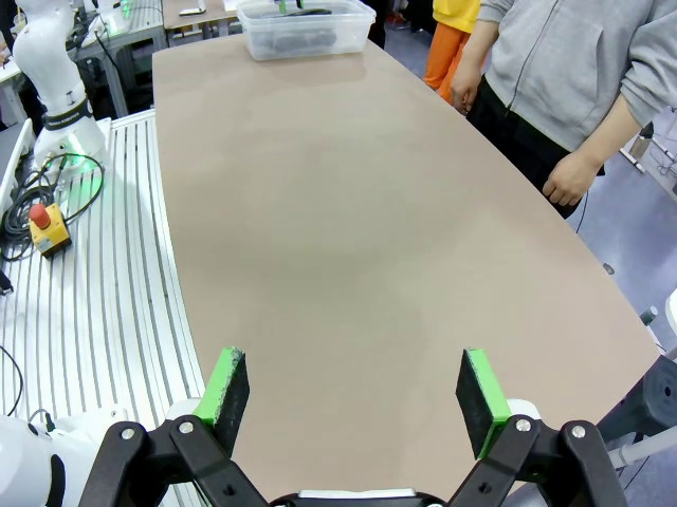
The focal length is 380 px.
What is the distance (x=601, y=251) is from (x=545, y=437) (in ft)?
7.135

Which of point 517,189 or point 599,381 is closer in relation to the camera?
point 599,381

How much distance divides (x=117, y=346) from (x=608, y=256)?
7.268ft

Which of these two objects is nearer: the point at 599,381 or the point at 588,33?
the point at 599,381

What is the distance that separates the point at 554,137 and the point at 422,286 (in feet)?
1.725

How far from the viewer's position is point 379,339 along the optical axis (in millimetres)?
425

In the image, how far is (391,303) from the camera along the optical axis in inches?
17.93

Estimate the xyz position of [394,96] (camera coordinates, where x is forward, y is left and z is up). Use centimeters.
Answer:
(75.7, -11.4, 35.6)

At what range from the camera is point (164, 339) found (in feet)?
1.804

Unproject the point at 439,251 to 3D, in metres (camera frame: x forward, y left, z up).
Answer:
(0.509, -0.135, 0.016)

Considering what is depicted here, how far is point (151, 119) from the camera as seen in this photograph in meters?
0.910

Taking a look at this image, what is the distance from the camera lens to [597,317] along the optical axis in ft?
1.521

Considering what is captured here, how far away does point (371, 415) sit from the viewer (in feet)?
1.219

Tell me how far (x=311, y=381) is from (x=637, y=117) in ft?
2.358

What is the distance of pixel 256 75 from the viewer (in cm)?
77.9

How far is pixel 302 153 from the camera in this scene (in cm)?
61.1

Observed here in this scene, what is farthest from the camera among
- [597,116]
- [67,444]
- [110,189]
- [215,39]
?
[215,39]

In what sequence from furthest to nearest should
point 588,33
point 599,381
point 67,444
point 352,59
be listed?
point 352,59
point 588,33
point 599,381
point 67,444

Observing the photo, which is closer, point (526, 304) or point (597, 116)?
point (526, 304)

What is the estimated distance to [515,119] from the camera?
2.522ft

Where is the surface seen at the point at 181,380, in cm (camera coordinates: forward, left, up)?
(51.4, 23.6, -17.4)

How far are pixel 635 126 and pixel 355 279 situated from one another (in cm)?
61.2

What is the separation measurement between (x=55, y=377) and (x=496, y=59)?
1.111m
